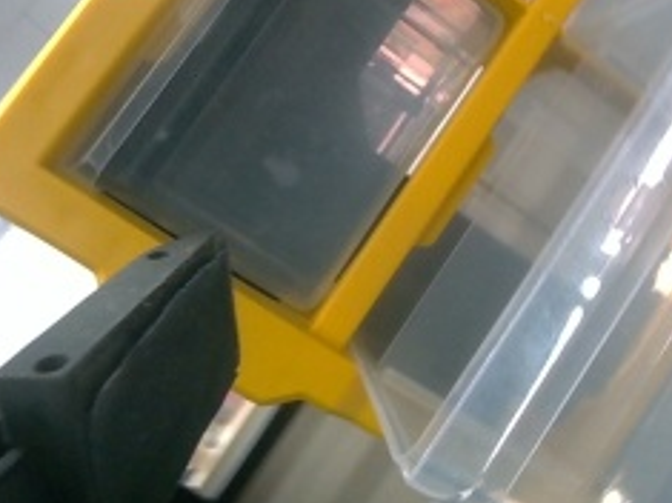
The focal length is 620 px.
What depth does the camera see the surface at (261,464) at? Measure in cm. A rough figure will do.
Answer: 132 centimeters
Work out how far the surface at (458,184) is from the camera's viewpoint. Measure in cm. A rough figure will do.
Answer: 19 centimeters
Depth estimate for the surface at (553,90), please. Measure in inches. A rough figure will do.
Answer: 7 inches
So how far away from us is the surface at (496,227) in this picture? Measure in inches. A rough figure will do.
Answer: 8 inches
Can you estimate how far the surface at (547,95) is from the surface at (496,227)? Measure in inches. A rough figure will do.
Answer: 2 inches
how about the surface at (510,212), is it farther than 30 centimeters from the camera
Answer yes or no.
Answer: No
